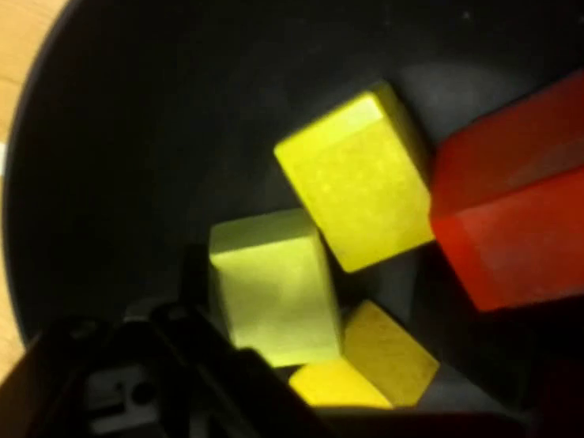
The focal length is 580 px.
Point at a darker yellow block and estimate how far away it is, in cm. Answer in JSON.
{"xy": [391, 354], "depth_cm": 16.4}
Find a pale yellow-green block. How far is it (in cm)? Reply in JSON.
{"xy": [275, 299], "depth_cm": 15.3}
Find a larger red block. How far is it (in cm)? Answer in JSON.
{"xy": [567, 188], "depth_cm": 10.2}
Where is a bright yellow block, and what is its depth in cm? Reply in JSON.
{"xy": [358, 180], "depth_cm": 13.8}
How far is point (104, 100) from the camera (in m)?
0.14
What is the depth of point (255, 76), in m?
0.15
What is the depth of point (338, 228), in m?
0.15
